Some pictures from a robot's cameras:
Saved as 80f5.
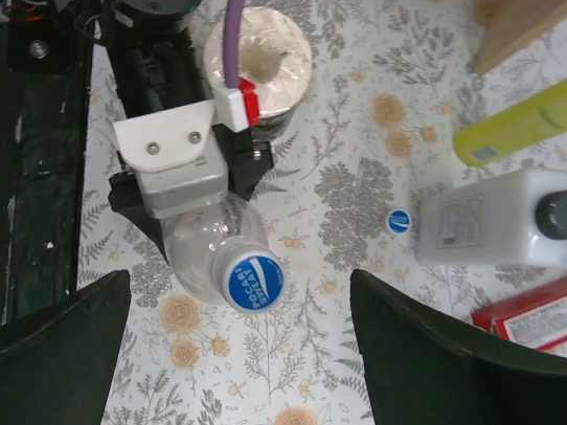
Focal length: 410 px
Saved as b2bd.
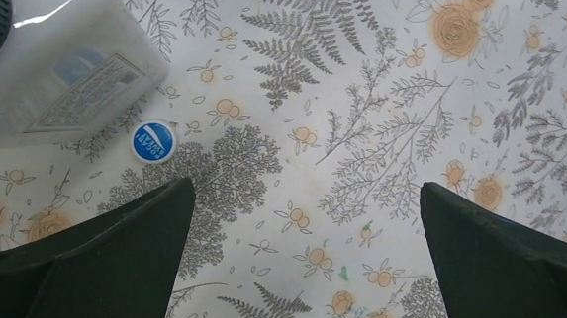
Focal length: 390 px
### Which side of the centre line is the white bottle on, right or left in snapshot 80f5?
Right.

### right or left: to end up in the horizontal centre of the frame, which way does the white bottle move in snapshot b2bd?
Right.

